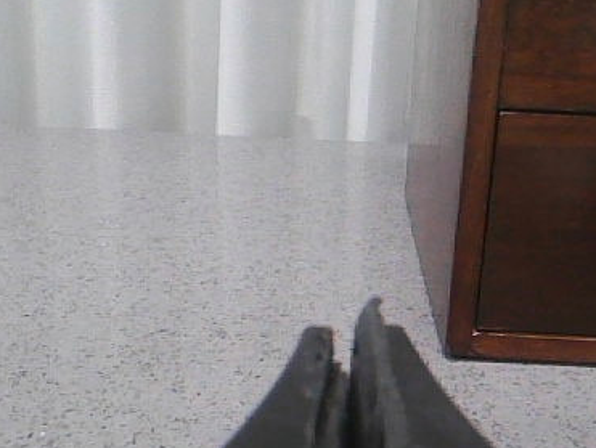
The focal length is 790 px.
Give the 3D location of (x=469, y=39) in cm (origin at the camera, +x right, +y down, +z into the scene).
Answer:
(7.2, -7.7, 32.4)

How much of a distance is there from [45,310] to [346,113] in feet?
1.435

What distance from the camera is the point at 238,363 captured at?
0.352 metres

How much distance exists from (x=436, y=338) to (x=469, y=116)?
0.372 ft

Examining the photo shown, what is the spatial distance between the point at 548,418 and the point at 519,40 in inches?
6.00

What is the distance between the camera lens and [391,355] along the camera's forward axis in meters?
0.102

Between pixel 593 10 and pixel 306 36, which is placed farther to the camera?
pixel 306 36

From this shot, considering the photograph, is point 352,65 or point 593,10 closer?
point 593,10

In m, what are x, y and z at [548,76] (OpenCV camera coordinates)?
(0.102, -0.060, 0.314)

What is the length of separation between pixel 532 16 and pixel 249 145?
47.0cm

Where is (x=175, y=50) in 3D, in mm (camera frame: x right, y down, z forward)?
(-116, -166, 761)

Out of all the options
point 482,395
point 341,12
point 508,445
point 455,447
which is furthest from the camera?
point 341,12

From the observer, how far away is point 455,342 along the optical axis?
0.355 m

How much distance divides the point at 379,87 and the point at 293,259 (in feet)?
1.110

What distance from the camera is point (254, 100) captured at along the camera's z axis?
774mm

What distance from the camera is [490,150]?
327 mm

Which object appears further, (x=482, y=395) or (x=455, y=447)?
(x=482, y=395)

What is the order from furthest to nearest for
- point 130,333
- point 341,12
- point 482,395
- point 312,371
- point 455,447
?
point 341,12, point 130,333, point 482,395, point 312,371, point 455,447

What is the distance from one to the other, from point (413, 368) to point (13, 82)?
2.487 feet

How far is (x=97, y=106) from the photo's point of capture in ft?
2.576

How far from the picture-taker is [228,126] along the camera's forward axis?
2.571 ft

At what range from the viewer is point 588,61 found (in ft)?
1.020

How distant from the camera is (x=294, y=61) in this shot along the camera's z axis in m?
0.758
